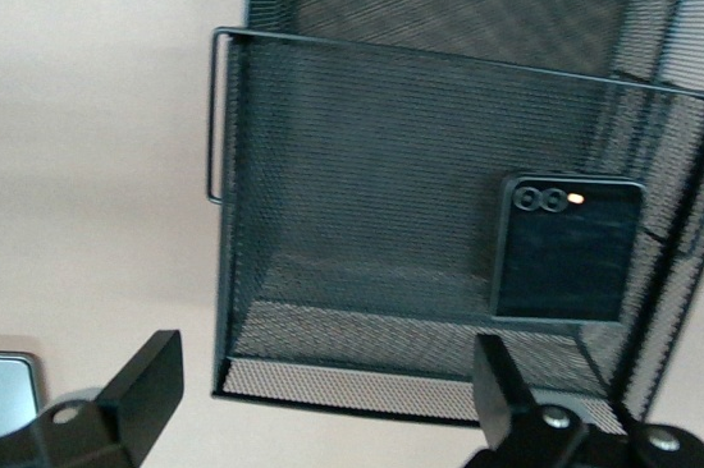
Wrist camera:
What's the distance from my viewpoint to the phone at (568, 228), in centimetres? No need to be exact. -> 25 centimetres
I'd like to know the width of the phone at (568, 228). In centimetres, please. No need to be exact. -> 7 centimetres
